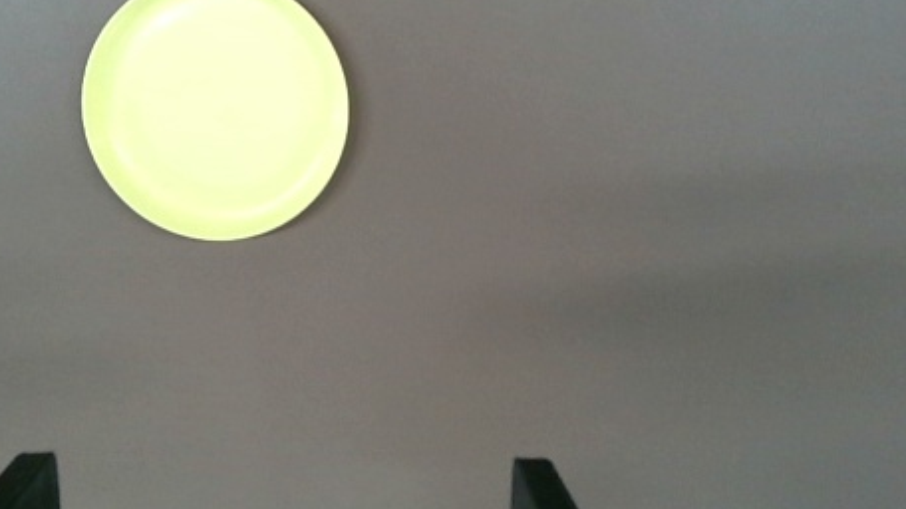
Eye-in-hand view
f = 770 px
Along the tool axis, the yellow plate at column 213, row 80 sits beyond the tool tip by 15.5 in.
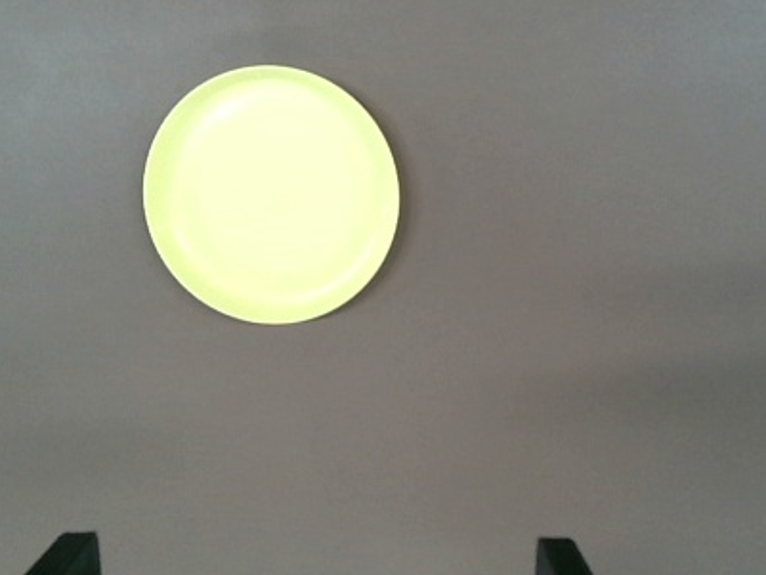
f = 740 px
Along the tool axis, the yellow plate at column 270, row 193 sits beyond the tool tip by 15.5 in.
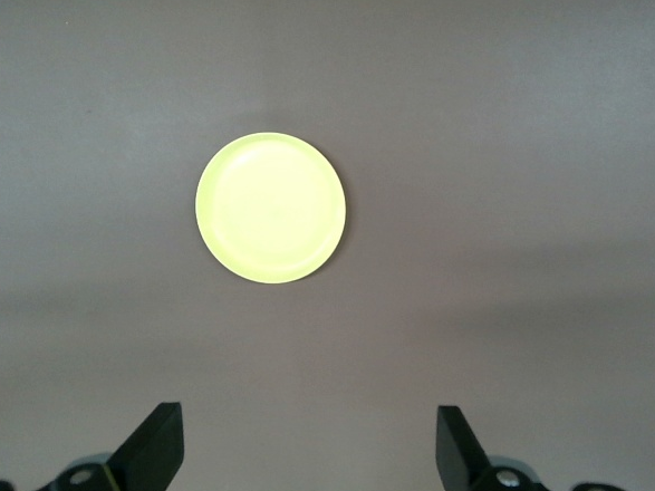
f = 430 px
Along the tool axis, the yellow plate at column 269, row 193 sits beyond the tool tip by 15.5 in.
